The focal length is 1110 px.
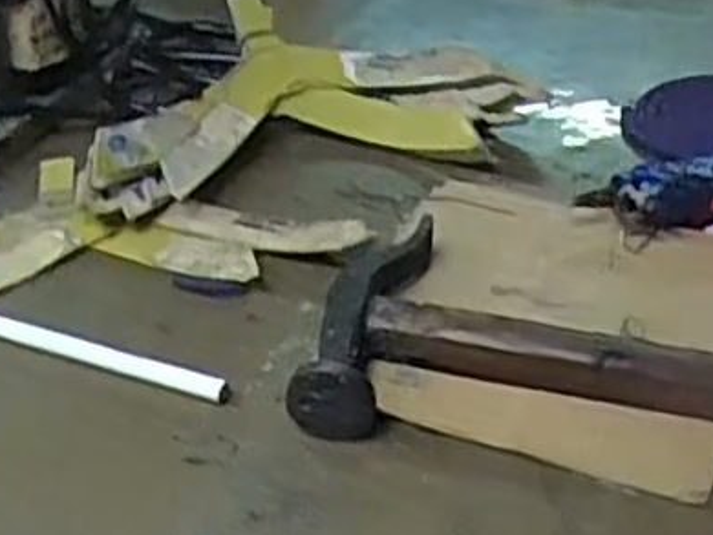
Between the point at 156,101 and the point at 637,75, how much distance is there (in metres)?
0.351

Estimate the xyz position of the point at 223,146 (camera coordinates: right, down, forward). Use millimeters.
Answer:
(-69, -63, 577)

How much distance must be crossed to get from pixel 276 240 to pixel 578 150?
168 mm

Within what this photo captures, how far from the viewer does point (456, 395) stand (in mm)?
435

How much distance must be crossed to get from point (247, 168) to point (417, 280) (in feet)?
0.410

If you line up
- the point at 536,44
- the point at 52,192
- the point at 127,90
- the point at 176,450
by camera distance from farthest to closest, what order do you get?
the point at 536,44
the point at 127,90
the point at 52,192
the point at 176,450

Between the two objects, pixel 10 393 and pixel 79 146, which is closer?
pixel 10 393

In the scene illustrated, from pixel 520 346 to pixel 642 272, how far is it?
0.091 m

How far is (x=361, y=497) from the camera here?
15.75 inches

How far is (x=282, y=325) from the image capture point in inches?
18.90

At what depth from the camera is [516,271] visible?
1.644 feet

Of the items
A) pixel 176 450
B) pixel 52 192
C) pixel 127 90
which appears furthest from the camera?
pixel 127 90

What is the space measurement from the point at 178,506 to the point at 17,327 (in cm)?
12.6

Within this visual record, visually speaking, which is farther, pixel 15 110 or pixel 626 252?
pixel 15 110

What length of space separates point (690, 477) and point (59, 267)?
0.294 metres

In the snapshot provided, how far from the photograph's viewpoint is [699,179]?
51.4 cm

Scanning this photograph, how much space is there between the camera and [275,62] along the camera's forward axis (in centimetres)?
61.4

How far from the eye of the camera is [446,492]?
0.401 meters

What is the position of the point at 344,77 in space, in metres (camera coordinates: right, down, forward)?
(-0.007, -0.106, 0.613)

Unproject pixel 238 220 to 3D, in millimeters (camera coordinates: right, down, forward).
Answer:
(-58, -23, 544)

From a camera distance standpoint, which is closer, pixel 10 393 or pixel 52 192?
pixel 10 393

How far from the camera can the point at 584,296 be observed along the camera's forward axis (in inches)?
19.05

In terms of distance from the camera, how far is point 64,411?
441 millimetres
